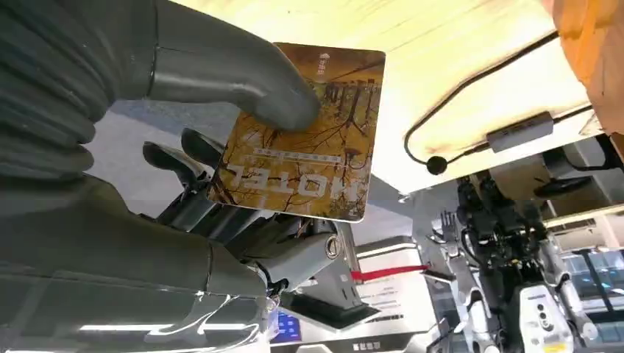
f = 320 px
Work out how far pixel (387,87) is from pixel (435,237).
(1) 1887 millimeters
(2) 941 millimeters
1
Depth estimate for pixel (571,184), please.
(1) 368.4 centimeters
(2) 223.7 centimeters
2
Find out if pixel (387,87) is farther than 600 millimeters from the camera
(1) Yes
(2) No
2
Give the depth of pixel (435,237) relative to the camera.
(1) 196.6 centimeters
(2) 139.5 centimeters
1
